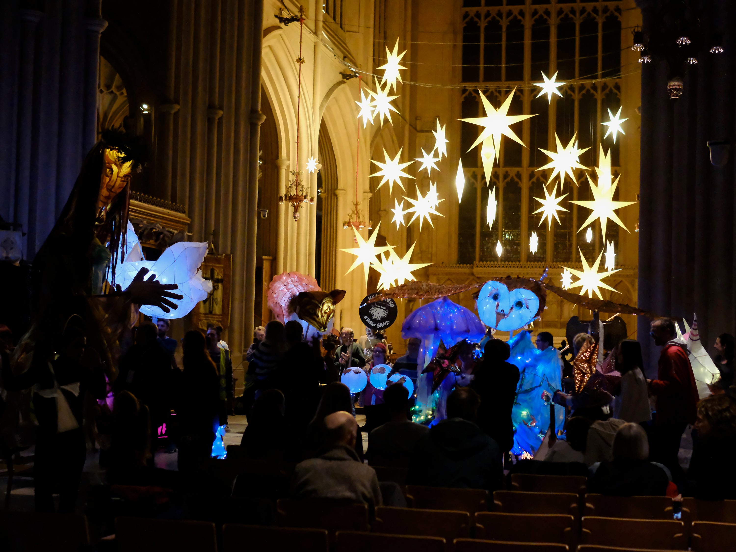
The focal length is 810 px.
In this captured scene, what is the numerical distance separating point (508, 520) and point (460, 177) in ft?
31.5

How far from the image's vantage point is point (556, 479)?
13.7ft

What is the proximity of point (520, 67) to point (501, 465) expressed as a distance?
76.0 ft

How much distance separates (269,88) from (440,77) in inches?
363

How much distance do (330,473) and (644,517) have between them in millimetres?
1384

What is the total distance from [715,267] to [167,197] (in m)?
8.13

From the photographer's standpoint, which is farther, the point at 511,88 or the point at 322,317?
the point at 511,88

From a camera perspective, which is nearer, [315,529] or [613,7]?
[315,529]

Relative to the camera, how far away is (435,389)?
8.16m

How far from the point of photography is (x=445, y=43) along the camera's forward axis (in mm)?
25719

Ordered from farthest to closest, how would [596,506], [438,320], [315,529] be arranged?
[438,320], [596,506], [315,529]

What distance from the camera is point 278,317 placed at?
13.5 m

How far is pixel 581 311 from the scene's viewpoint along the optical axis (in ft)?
80.7

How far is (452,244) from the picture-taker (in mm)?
25688

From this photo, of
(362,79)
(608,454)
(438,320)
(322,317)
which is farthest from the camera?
(362,79)

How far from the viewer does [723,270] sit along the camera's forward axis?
9461 millimetres

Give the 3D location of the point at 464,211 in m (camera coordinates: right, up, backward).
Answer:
(3.06, 2.05, -25.78)

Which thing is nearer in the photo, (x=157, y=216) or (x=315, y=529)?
(x=315, y=529)

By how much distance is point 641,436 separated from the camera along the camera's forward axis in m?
3.77

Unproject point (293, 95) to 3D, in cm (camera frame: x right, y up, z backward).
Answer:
(-172, 413, -1866)

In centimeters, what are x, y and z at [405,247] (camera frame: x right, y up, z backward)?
(117, 89, -2558)

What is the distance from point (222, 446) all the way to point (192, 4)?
8651 mm

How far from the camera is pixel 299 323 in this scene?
5.92m
